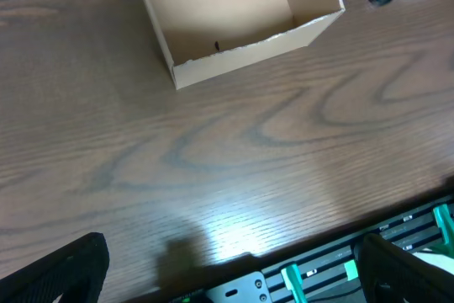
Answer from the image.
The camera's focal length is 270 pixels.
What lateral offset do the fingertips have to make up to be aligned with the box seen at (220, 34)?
left by 0.013 meters
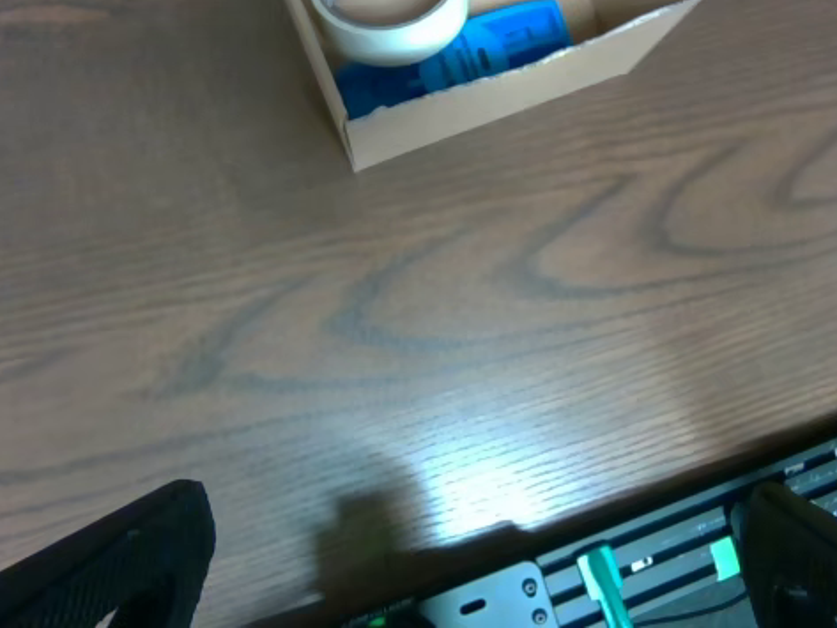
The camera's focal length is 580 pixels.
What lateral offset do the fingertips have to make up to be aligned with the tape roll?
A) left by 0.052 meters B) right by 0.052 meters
A)
